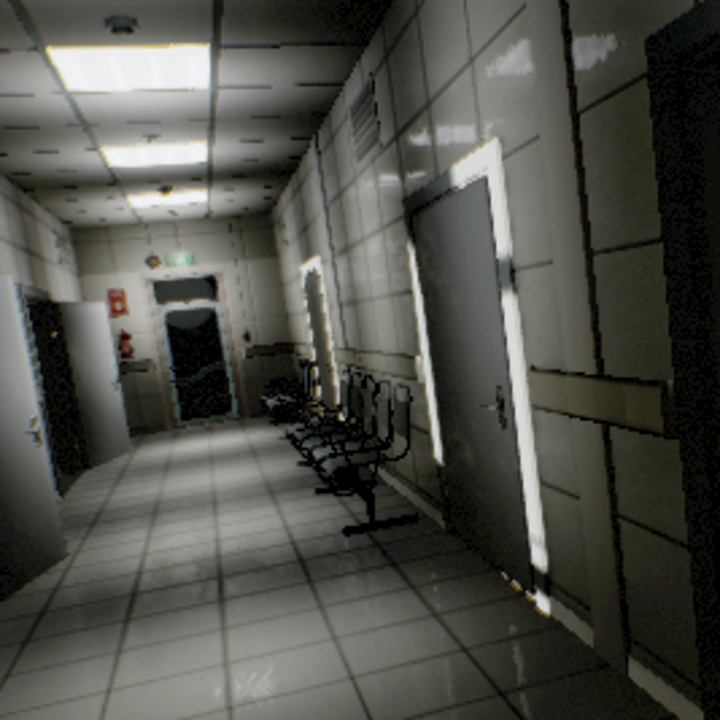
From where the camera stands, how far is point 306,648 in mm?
4040

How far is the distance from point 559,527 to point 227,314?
11.7 m

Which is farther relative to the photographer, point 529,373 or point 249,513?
point 249,513

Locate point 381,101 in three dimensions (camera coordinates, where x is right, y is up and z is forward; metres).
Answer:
(0.20, 1.70, 5.98)

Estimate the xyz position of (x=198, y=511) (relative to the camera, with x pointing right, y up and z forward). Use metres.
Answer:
(-1.32, -1.34, 7.72)

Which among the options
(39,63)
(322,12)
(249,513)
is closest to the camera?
(322,12)

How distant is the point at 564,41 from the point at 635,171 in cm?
63

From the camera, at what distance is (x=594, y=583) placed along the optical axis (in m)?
3.33

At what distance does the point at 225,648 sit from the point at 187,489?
4.77 metres

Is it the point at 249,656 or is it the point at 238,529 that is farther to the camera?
the point at 238,529

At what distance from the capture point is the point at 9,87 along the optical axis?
256 inches

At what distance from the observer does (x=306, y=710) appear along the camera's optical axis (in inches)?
133

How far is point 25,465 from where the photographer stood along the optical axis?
621cm

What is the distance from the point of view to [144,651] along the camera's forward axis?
4387 millimetres

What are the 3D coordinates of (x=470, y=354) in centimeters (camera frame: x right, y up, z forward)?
(62, 1, 462)

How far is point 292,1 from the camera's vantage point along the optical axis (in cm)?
520

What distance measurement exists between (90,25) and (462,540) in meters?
3.71

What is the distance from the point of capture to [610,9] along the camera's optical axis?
8.91 ft

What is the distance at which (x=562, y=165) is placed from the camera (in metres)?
3.15

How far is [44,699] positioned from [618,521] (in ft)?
8.71

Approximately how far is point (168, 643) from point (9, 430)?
7.51 feet

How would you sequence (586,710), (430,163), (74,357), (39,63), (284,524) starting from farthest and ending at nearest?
(74,357) > (284,524) > (39,63) > (430,163) > (586,710)

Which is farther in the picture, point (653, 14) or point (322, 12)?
point (322, 12)
